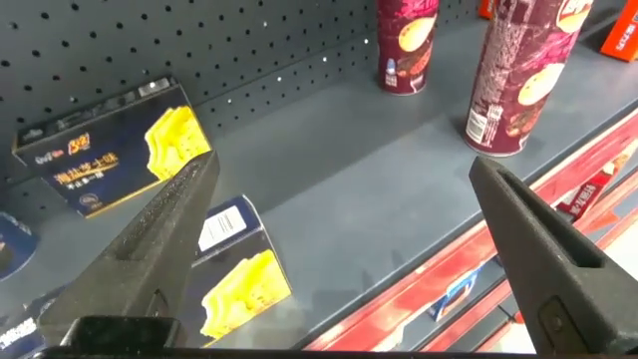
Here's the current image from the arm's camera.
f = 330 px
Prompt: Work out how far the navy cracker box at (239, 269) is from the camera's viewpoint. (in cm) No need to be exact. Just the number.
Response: 21

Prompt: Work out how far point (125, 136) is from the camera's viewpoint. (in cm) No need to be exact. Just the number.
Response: 33

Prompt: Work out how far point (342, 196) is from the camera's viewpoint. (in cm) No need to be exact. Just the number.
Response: 35

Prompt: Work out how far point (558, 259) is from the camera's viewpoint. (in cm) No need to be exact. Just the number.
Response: 8

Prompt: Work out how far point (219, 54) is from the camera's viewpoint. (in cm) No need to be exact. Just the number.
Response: 38

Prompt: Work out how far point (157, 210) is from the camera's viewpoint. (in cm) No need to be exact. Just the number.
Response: 9

